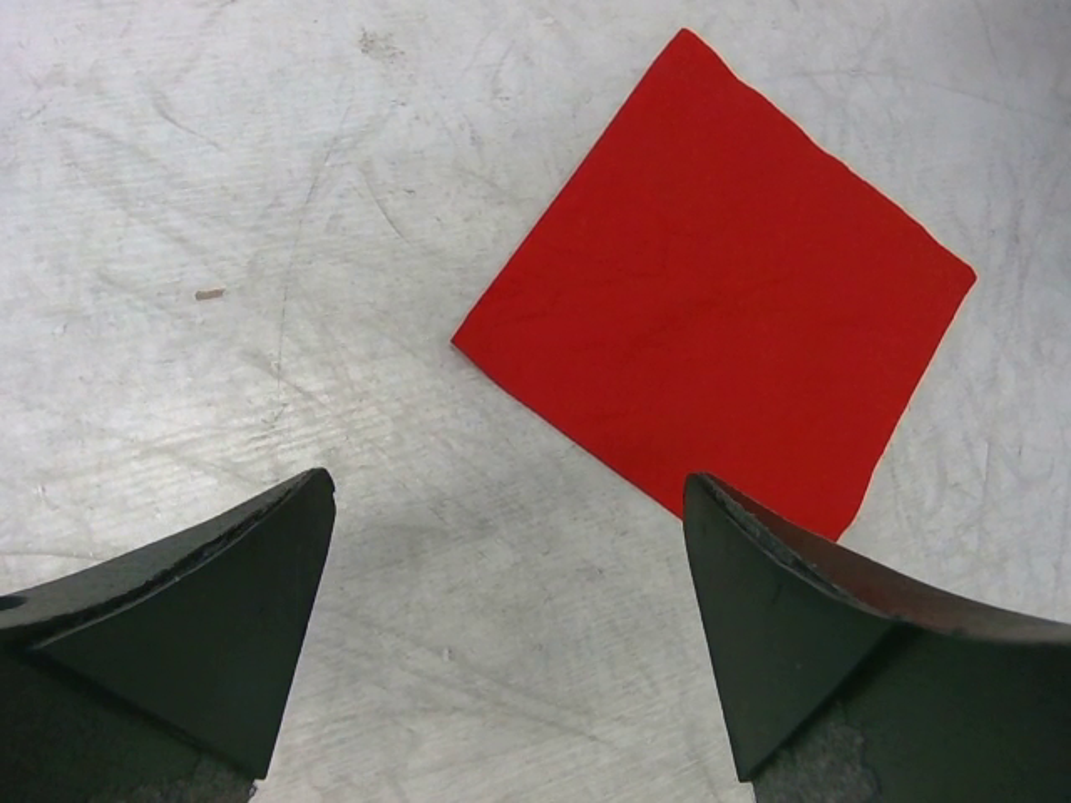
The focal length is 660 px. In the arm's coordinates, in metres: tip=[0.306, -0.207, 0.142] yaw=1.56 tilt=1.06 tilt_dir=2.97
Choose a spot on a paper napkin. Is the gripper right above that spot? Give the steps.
Paper napkin: pixel (720, 285)
Where the gripper would land: (442, 497)
Offset right in the picture ≈ 0.127 m
Offset up in the picture ≈ 0.100 m
Picture right, in the arm's axes = (cos(yaw), sin(yaw)) = (cos(1.56), sin(1.56)) = (0.011, 1.000)
Picture up, in the arm's axes = (-sin(yaw), cos(yaw)) = (-1.000, 0.011)
Move = offset right × picture right + offset up × picture up = 0.127 × (0.011, 1.000) + 0.100 × (-1.000, 0.011) = (-0.099, 0.128) m
Target = tip + move = (0.306, -0.207) + (-0.099, 0.128) = (0.207, -0.079) m
Length of the move = √((-0.099)² + 0.128²) = 0.162 m
Lined up (within 0.02 m)? 0.162 ≥ 0.02, so no
